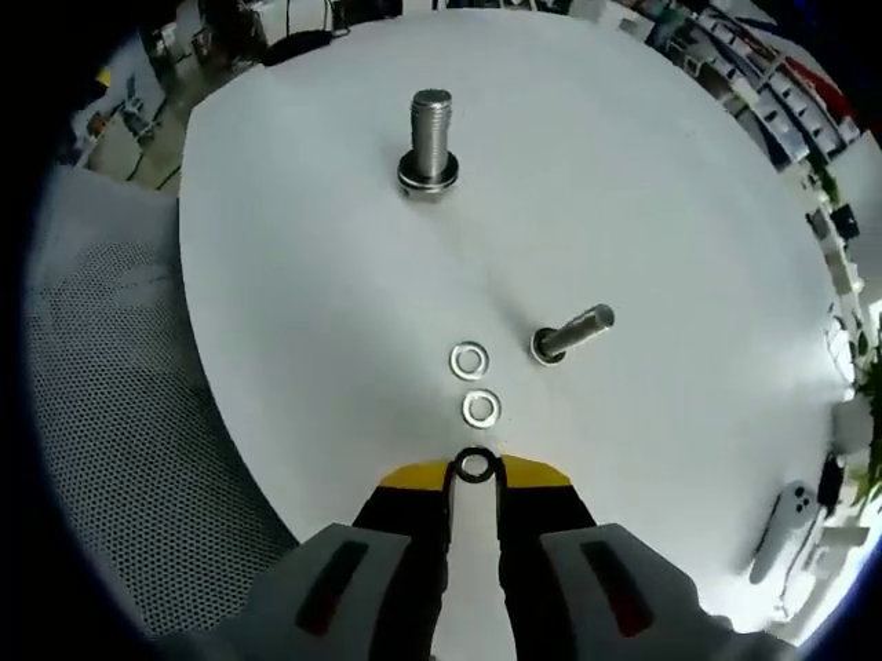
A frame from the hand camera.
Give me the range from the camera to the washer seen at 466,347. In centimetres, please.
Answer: I'd estimate 14.3 centimetres.
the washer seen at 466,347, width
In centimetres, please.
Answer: About 1.9 centimetres.
